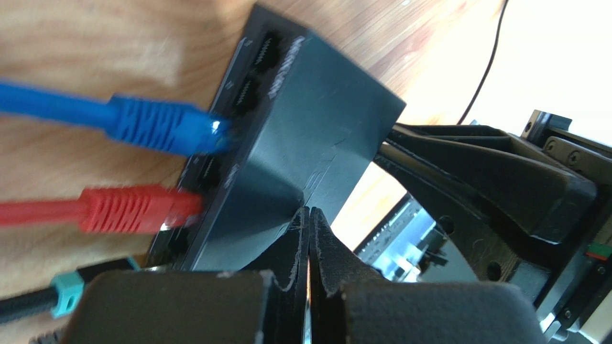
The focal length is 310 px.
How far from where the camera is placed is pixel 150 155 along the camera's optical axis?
0.100 meters

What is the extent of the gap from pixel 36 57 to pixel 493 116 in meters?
0.507

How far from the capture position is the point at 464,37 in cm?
24.6

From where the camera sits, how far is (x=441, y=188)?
0.490 feet

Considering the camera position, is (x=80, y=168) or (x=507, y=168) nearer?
(x=80, y=168)

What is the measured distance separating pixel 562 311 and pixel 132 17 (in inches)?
6.61

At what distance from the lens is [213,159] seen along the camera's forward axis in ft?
0.346

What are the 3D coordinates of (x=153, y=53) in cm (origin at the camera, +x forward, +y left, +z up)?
(8.3, 4.2, 3.3)

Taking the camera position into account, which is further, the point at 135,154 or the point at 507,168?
the point at 507,168

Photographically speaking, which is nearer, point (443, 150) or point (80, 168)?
point (80, 168)

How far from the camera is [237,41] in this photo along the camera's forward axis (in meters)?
0.100

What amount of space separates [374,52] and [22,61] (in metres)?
0.142

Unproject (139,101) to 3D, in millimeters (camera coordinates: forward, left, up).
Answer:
(76, 42, 18)

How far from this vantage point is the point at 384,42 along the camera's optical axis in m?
0.164

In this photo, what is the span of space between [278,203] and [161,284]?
0.098 metres

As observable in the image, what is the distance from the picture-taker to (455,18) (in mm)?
213

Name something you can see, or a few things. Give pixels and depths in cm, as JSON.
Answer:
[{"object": "blue plug", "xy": [169, 127], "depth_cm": 8.1}, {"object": "red plug", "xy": [133, 209], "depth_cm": 8.5}, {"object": "switch", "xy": [316, 143], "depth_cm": 12.8}]

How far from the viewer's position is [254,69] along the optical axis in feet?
0.322
